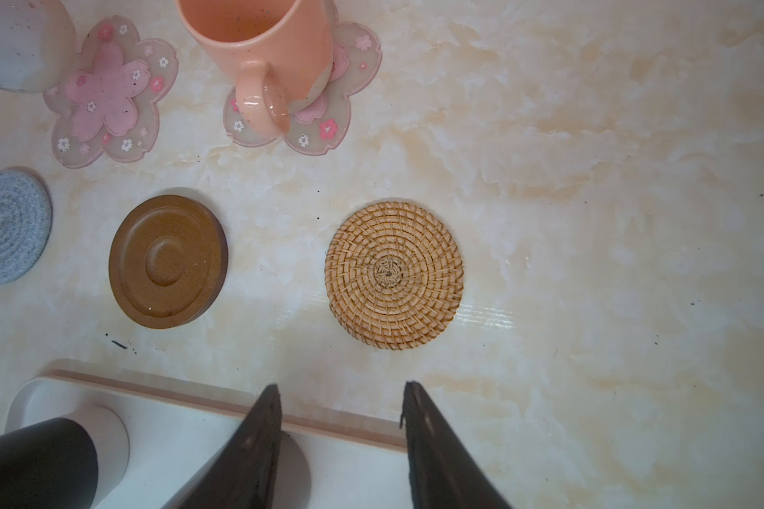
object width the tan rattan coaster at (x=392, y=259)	4.2 inches
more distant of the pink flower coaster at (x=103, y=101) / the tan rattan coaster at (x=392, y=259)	The pink flower coaster
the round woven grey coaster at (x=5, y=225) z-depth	11.8 inches
